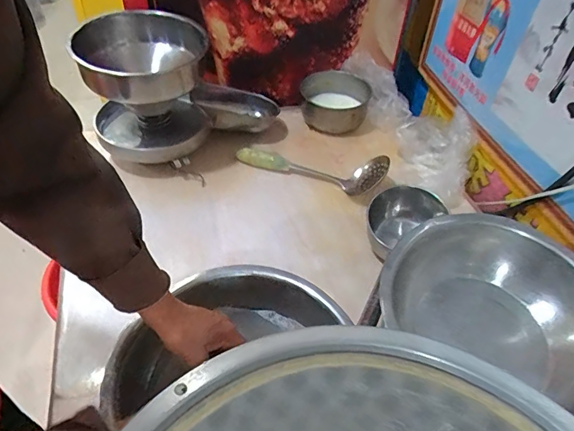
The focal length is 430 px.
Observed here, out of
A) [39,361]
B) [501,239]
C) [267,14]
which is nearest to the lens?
[501,239]

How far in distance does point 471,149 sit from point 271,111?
461 millimetres

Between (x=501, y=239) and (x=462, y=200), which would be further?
(x=462, y=200)

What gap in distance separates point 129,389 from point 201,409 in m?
0.485

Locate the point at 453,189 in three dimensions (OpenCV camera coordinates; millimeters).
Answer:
(355, -54, 924)

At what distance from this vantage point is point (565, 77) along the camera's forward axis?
74.6cm

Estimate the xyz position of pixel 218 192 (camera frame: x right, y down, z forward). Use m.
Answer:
(-0.146, -0.049, 0.928)

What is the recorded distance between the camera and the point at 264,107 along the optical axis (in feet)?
3.426

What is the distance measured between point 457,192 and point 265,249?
44.0 centimetres

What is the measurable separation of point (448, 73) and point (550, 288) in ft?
1.952

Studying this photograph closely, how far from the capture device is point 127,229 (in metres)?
0.463

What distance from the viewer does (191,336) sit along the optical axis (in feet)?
1.658

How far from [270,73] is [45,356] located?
39.54 inches

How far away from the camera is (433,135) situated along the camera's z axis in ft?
3.170

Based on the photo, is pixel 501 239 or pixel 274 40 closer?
pixel 501 239

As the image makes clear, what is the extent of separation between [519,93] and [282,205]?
0.501 m

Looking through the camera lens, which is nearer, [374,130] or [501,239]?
[501,239]

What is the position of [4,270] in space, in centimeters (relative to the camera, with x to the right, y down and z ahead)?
(-85.2, 16.6, 130.6)

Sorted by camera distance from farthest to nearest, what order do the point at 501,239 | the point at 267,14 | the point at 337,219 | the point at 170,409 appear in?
the point at 267,14 → the point at 337,219 → the point at 501,239 → the point at 170,409

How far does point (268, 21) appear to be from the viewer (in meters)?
1.018

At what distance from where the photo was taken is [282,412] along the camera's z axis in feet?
0.680

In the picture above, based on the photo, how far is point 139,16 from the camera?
87.6 centimetres

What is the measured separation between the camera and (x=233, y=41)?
1.036 m
